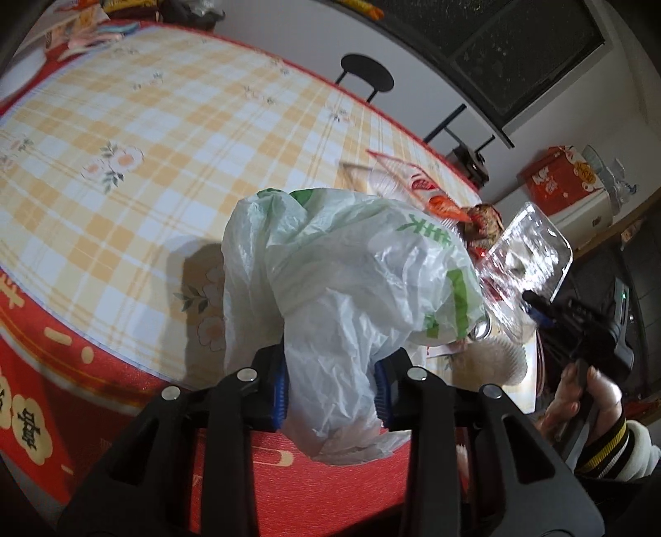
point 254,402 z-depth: 6.7 cm
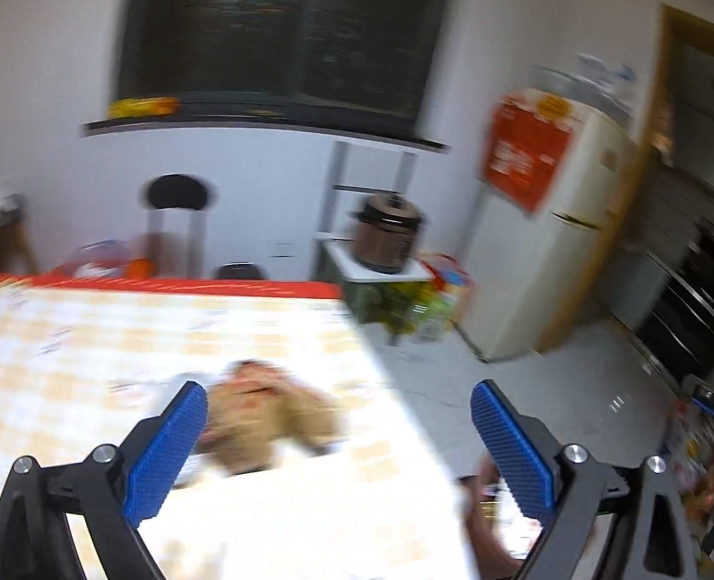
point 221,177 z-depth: 118.4 cm
